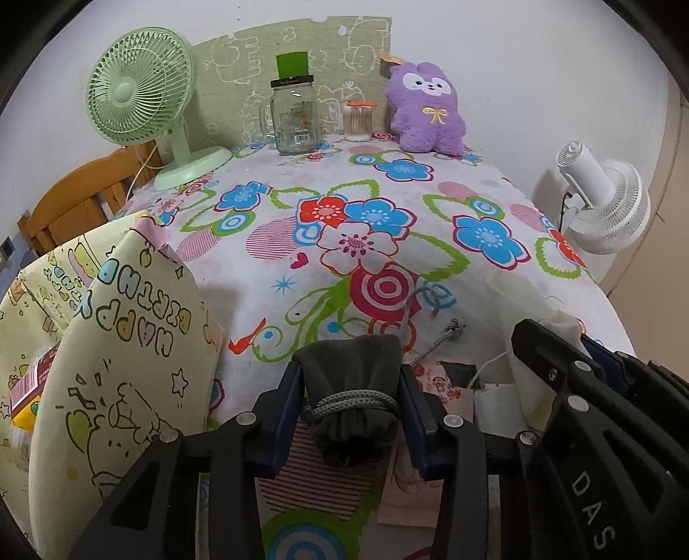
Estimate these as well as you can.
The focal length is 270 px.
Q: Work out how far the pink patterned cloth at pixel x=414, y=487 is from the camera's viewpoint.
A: About 9.5 cm
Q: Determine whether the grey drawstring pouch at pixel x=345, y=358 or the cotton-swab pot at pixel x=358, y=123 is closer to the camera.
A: The grey drawstring pouch
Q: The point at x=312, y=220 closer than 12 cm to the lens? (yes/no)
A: No
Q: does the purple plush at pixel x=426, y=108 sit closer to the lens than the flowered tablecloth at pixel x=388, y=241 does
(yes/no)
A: No
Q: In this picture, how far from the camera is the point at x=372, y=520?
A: About 9.2 cm
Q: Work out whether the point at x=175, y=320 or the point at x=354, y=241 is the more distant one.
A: The point at x=354, y=241
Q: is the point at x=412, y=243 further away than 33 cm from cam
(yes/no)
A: No
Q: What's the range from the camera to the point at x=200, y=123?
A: About 43.4 cm
